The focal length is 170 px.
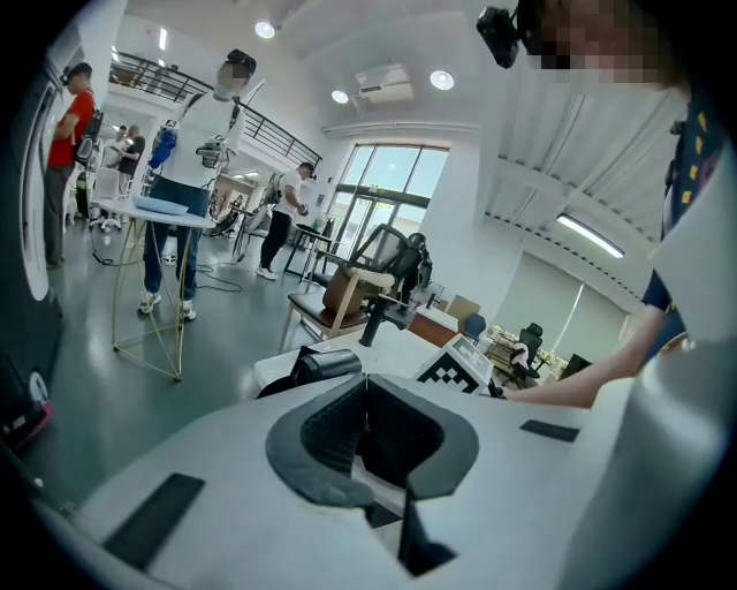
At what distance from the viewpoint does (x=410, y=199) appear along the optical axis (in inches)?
169.83

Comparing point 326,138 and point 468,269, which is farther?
point 326,138

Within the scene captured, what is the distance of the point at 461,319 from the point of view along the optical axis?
3619 mm

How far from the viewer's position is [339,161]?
199.80 inches

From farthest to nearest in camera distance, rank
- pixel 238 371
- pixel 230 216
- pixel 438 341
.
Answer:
pixel 230 216 → pixel 438 341 → pixel 238 371

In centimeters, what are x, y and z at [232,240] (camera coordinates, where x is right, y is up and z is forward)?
(-286.9, 105.9, 311.9)

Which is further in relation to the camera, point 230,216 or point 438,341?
point 230,216

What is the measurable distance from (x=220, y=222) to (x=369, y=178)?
14.130 ft

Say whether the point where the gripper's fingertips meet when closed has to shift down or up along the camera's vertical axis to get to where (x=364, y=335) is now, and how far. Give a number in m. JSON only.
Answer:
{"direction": "down", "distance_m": 0.104}

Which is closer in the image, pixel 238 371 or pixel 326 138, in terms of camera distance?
pixel 238 371

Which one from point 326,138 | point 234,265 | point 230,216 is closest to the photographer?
point 234,265

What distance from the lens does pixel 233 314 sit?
1189 mm

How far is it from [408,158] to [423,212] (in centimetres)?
182.0

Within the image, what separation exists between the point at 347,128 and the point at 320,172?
1.779m

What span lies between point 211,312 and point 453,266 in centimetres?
421.7

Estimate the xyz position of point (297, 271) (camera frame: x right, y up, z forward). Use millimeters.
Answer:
(-1167, 312, 2863)

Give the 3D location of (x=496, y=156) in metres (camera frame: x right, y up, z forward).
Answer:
(1.556, 1.580, 1.445)

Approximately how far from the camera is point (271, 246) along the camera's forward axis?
2.158m

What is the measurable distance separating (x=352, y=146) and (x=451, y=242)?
4648 mm

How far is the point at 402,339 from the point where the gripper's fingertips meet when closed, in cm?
67.6

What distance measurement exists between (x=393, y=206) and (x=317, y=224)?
238.7 cm

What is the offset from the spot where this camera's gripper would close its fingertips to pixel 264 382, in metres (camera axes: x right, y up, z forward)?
(-0.199, -0.122, 0.167)

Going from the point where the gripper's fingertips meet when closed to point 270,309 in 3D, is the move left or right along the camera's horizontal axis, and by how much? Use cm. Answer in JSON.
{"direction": "left", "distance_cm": 90.7}

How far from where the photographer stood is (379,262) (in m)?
1.386

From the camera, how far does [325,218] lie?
17.187 feet

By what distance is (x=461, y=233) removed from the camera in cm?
359.7

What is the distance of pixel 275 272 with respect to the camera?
2.515 m
